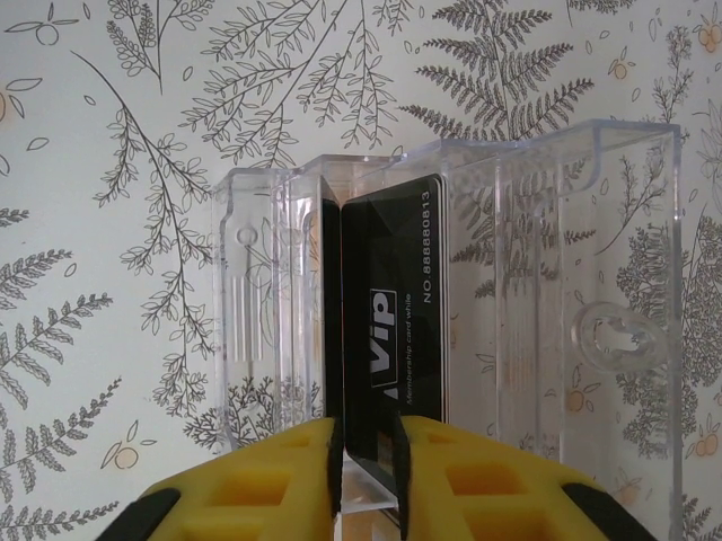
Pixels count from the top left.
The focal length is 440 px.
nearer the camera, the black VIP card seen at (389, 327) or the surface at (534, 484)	The surface at (534, 484)
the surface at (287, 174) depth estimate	169 mm
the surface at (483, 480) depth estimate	72 mm
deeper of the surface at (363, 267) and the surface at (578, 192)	The surface at (578, 192)
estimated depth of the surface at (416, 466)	70 mm
